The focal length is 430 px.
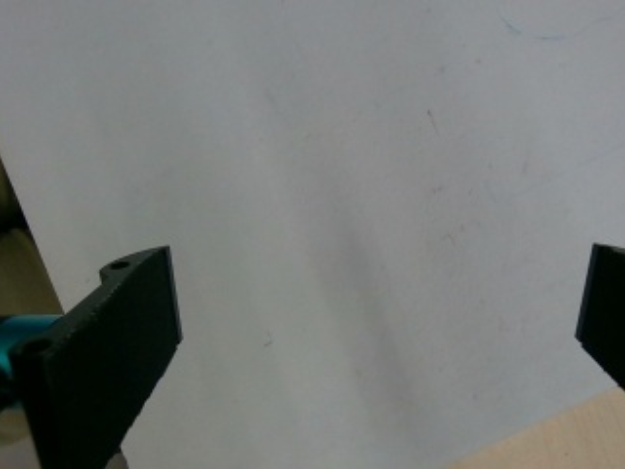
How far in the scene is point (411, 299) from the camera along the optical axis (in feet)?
0.791

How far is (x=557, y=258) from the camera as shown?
239mm

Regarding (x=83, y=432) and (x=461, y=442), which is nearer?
(x=83, y=432)

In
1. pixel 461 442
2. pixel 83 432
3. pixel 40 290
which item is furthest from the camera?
pixel 40 290

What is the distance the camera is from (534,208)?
0.240 meters

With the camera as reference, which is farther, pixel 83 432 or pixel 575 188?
pixel 575 188

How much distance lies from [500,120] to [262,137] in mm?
140

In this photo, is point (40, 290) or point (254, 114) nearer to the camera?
point (254, 114)

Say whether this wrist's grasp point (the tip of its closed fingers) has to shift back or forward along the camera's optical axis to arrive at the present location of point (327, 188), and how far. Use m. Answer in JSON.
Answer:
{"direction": "forward", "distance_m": 0.134}

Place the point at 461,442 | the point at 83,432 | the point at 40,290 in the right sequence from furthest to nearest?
the point at 40,290 > the point at 461,442 > the point at 83,432

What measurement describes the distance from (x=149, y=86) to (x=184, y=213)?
7.8cm

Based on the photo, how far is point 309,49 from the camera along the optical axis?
0.818 feet

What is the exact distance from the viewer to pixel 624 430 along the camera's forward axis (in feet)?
0.781

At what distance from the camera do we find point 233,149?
0.249 meters

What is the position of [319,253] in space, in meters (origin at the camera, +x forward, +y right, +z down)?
(0.245, 0.004, 0.011)

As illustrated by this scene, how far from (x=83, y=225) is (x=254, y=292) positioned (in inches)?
4.21

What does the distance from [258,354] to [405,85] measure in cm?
17.8

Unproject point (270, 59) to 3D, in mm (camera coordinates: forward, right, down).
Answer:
(250, -24, -103)

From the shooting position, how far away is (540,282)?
0.239 meters

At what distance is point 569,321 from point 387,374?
109 mm

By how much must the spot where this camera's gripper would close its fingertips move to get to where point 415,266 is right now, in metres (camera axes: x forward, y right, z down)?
(0.130, 0.045, 0.012)

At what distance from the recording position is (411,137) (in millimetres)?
245

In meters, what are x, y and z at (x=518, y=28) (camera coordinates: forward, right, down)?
(0.244, 0.122, -0.122)

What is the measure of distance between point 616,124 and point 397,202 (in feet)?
0.452

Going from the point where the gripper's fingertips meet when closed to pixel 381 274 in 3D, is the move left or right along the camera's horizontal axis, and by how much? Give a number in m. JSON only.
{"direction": "right", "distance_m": 0.026}

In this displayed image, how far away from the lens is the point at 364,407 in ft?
0.787

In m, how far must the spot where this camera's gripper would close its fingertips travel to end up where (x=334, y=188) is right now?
0.138
